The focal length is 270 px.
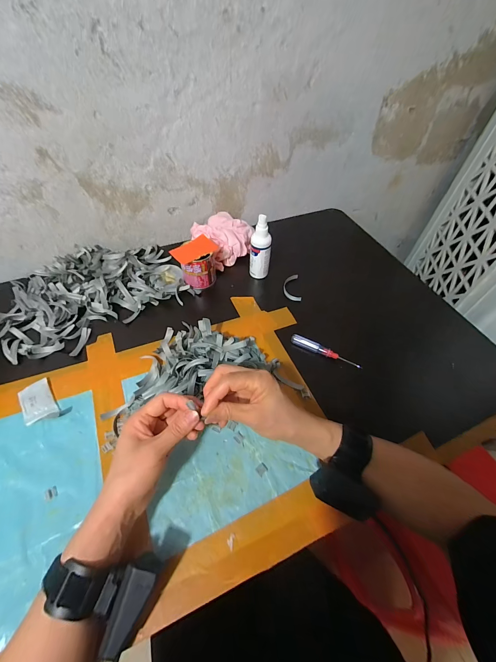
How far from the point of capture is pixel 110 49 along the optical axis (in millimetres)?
374

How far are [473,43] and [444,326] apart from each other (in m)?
0.593

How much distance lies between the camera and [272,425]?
0.305m

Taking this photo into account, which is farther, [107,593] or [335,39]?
[335,39]

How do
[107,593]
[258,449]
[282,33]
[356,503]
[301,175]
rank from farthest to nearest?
1. [301,175]
2. [282,33]
3. [258,449]
4. [356,503]
5. [107,593]

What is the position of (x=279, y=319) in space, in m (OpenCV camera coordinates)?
(0.059, -0.021, 0.503)

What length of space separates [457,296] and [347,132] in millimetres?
472

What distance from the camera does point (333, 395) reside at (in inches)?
17.72

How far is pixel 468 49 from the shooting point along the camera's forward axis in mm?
571

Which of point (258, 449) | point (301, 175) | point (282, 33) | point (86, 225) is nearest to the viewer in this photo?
point (258, 449)

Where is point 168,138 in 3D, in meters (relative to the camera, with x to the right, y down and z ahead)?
(-0.140, -0.339, 0.476)

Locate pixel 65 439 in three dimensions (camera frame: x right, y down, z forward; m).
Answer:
(-0.247, 0.146, 0.366)

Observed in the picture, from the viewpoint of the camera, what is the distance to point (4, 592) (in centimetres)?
27.3

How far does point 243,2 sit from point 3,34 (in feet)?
1.043

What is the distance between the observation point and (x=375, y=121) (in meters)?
0.614

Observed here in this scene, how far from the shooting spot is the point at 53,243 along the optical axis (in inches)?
20.98

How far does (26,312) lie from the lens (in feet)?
1.580

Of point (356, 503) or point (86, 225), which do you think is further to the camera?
point (86, 225)

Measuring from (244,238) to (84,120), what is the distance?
1.040 feet

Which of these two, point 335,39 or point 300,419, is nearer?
point 300,419

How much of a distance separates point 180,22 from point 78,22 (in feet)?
0.436

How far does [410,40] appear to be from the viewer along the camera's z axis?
51.5 centimetres

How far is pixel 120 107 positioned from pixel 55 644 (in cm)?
63.2
